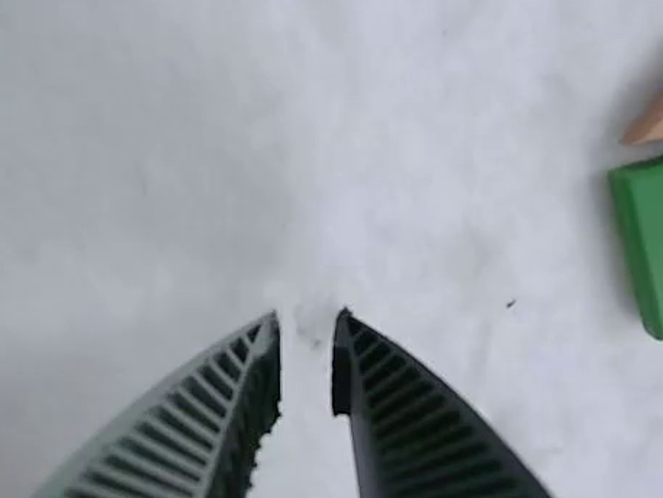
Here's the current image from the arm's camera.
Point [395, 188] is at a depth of 5.3 inches.
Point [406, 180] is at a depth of 5.3 inches.
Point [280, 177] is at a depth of 5.3 inches.
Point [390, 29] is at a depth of 5.0 inches.
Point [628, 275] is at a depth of 5.3 inches.
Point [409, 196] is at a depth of 5.3 inches.
